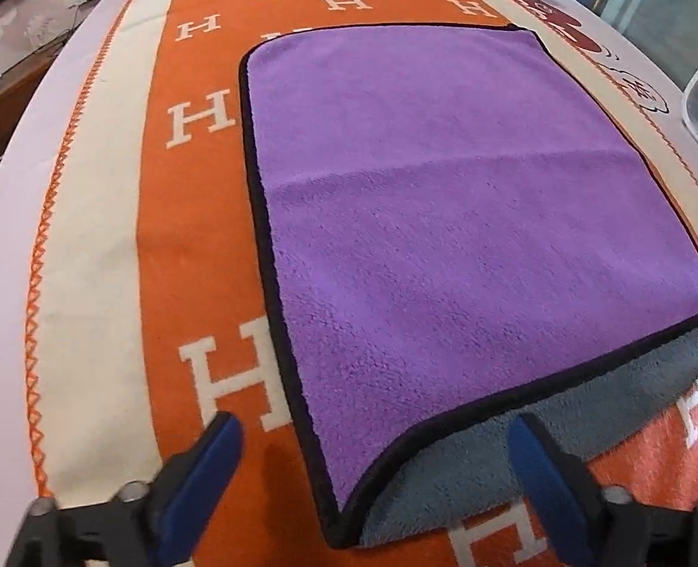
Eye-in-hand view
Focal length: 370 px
1. So is the spot at (560, 194) further from the camera than 20 inches, would you say? True or false?
false
2. Guess how far the spot at (545, 41) is from the lens. Measure in inches. Digits only.
12.0
3. If I'm looking through this camera, how far away is the spot at (271, 185) (inches)? Digits only.
7.0
4. How far apart are the spot at (271, 185) and the spot at (545, 41) in real space, point to point (inches)? Digits only.
14.3
5. From the camera's point of view, is the spot at (197, 104) or the spot at (65, 271) farther away?
spot at (197, 104)
6. is the spot at (661, 440) closer than 2 inches to the camera
True or false?
false
